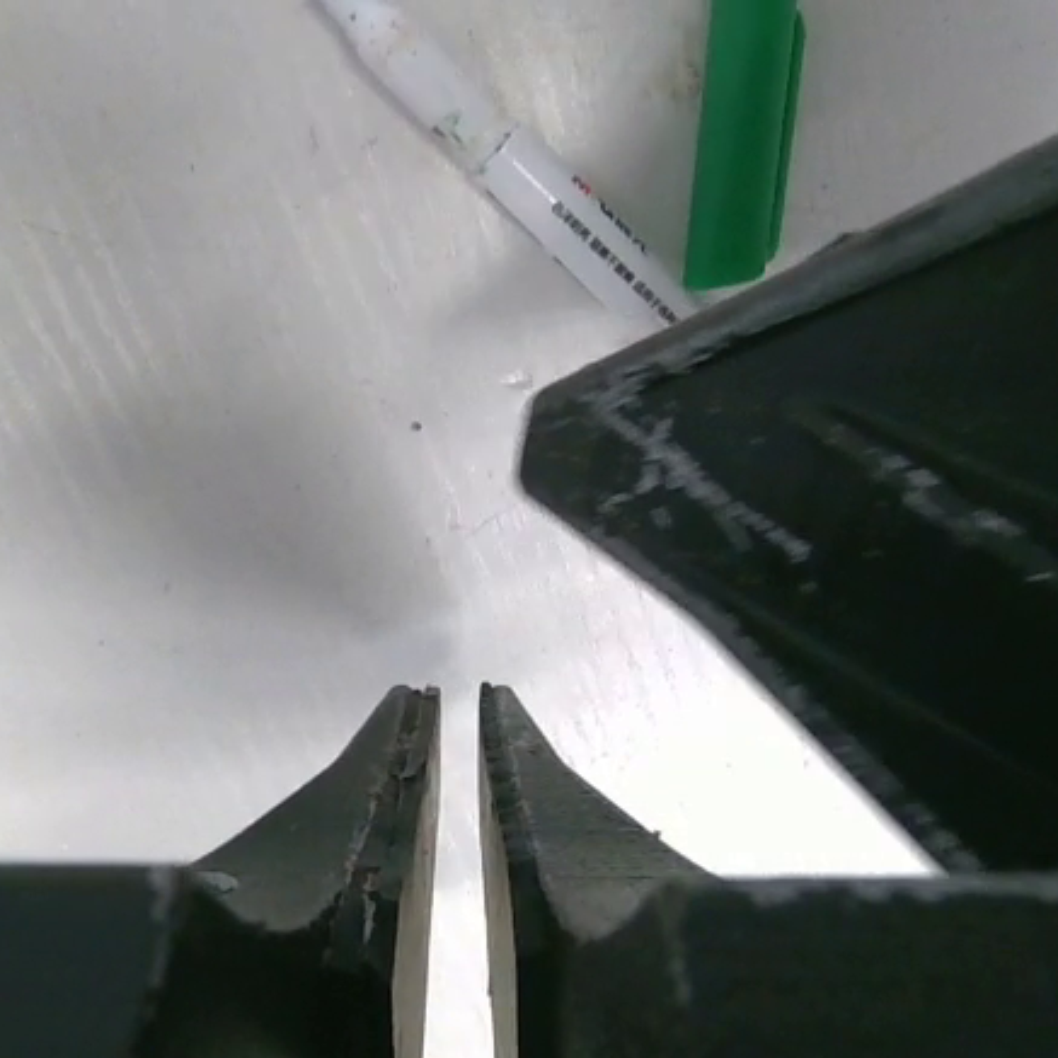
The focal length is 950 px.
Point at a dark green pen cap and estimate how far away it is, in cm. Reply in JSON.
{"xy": [754, 35], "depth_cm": 12.3}
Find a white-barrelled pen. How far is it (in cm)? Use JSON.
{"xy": [529, 180], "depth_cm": 13.5}
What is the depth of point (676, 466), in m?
0.090
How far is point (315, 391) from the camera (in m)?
0.145
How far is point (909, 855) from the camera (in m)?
0.193
